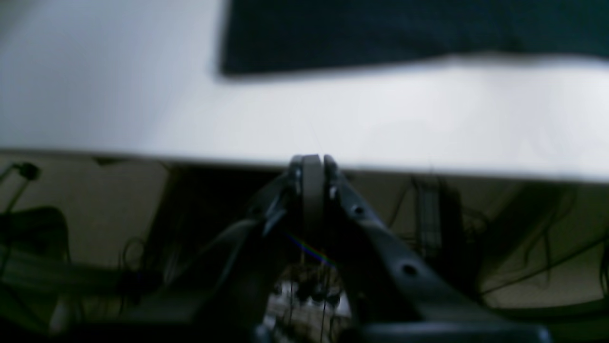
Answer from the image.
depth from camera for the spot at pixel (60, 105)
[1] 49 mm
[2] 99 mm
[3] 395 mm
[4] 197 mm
[4] 197 mm
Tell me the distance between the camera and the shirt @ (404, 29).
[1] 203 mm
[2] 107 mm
[1] 203 mm
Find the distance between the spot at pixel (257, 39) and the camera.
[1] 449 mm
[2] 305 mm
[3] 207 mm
[3] 207 mm
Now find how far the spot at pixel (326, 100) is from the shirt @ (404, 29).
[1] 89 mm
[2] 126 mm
[1] 89 mm
